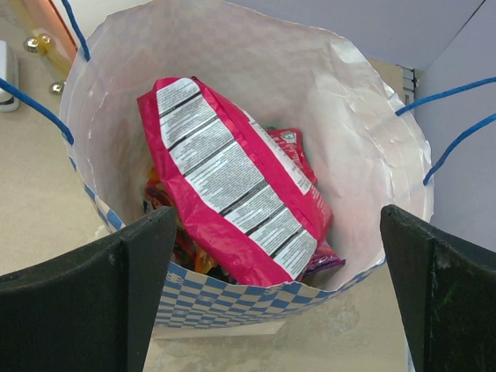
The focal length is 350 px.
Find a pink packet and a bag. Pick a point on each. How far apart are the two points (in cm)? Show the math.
Pink packet: at (230, 179), depth ~ 31.2 cm
Bag: at (362, 127), depth ~ 35.3 cm
Gap across the image ~ 13.9 cm
Depth gap = 35.3 - 31.2 = 4.1 cm
Total distance = sqrt(gap across the image**2 + depth gap**2) = sqrt(13.9**2 + 4.1**2) = 14.5 cm
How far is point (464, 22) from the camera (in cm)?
63.5
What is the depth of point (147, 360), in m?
0.40
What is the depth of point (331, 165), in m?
0.41
